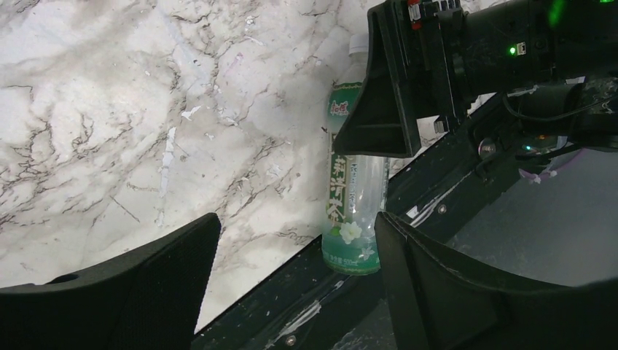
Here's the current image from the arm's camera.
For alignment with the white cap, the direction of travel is right.
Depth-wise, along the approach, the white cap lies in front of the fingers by 23.2 cm.
